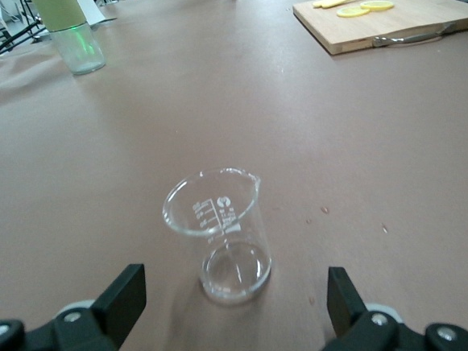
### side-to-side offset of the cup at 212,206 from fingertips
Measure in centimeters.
Left: 2.3 centimeters

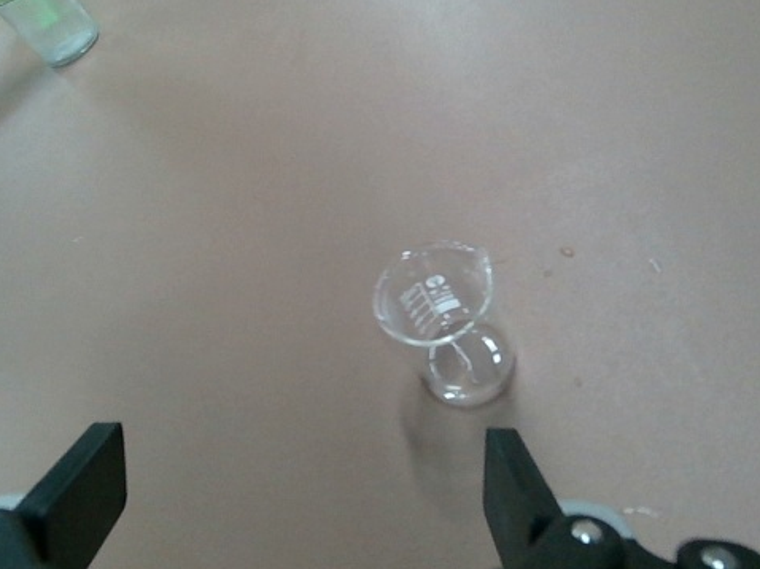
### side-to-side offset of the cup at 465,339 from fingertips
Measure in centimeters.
Right: 6.6 centimeters

